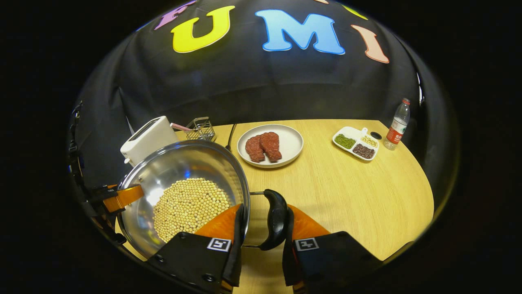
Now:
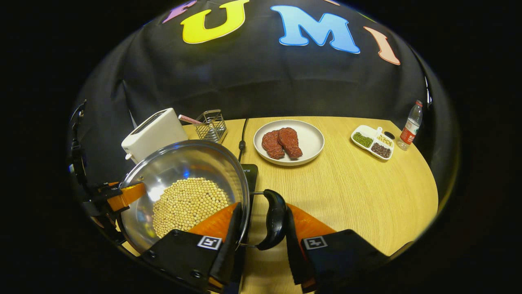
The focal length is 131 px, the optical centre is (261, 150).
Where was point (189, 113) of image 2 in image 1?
[181, 121]
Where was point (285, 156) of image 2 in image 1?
[266, 159]
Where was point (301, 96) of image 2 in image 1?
[285, 100]
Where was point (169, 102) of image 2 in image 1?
[163, 109]
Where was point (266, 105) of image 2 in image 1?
[252, 111]
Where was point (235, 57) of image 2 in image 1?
[221, 66]
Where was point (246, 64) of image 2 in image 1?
[232, 72]
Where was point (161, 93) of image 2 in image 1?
[155, 100]
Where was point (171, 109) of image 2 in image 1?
[164, 117]
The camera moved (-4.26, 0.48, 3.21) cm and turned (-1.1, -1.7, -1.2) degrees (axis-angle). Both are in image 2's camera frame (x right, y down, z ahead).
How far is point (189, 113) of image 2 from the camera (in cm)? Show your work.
Same point in image 1: (181, 121)
Lens distortion: too large to triangulate
Estimated depth: about 58.6 cm
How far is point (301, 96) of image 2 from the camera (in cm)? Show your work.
Same point in image 1: (285, 100)
Lens distortion: too large to triangulate
Estimated depth: about 49.6 cm
